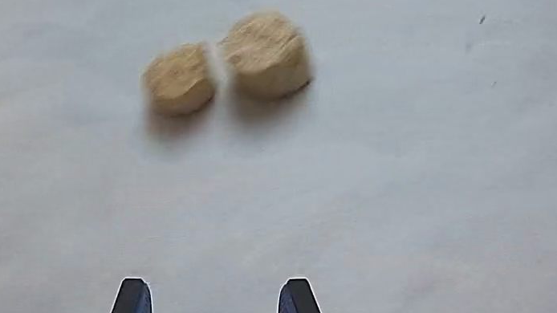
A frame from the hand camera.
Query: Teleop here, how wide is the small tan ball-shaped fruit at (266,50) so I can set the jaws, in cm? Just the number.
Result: 2.9
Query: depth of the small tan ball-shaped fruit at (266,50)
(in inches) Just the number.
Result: 6.8
